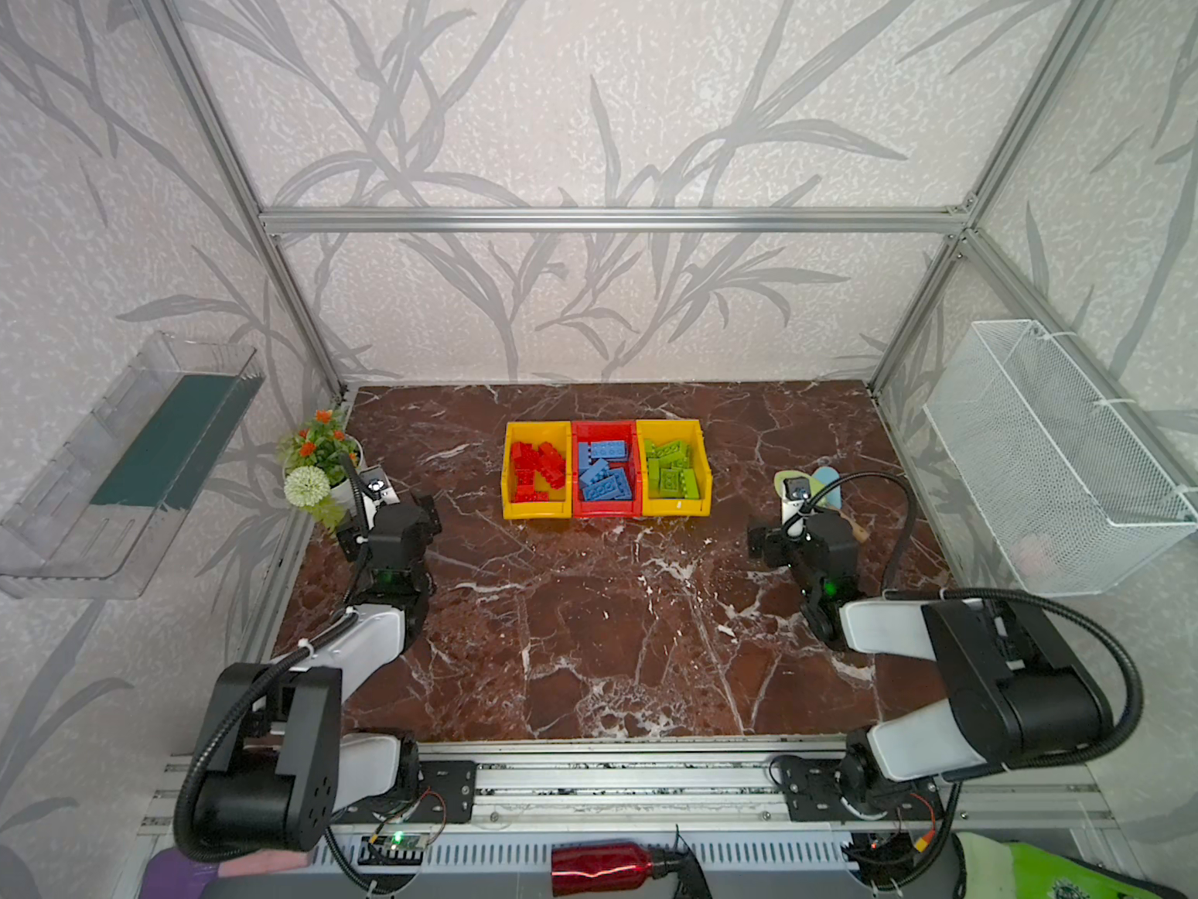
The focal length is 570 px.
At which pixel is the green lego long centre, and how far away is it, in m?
(664, 480), 1.044 m
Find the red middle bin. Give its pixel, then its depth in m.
(585, 432), 1.112 m
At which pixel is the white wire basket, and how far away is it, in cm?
(1083, 505), 62.6 cm
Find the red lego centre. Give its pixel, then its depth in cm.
(527, 460), 104.0 cm
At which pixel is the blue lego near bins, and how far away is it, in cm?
(599, 449), 107.9 cm
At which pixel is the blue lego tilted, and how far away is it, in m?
(602, 482), 1.036 m
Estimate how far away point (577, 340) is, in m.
1.183
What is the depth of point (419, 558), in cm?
71.5
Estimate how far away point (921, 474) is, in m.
1.136
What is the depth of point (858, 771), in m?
0.658
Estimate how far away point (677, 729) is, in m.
0.806
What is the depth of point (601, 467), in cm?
105.6
